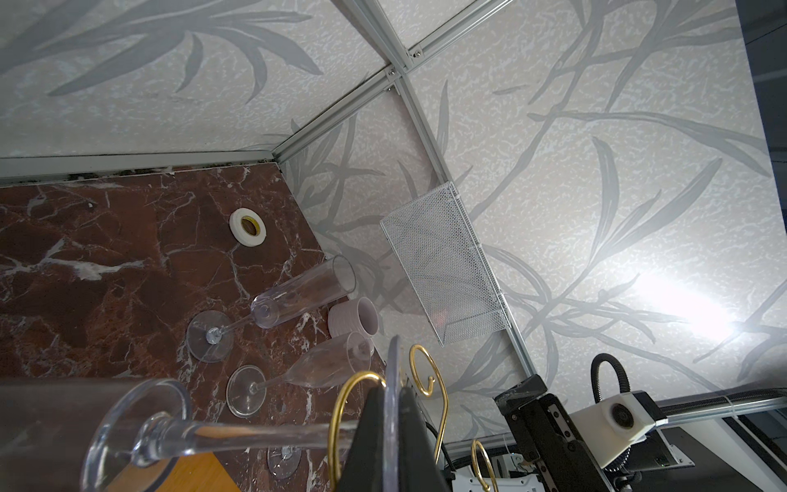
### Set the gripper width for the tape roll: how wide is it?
~6.4 centimeters

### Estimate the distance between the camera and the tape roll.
~54.1 centimeters

